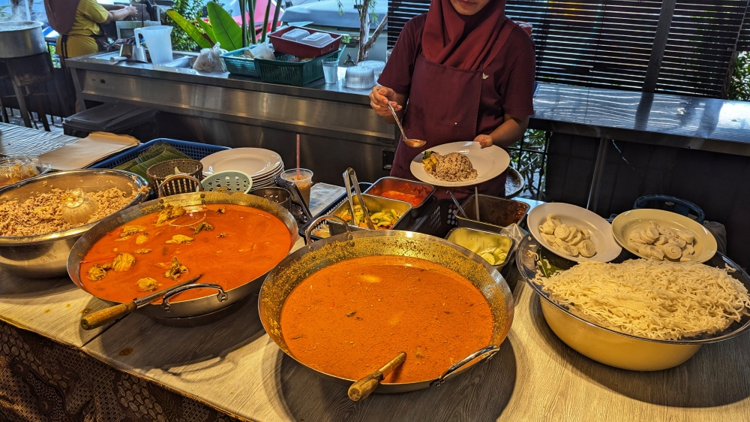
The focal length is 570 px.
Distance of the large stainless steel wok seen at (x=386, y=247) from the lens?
1.28 m

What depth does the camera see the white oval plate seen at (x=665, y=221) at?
1.34 m

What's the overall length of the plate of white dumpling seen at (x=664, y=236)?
0.24 m

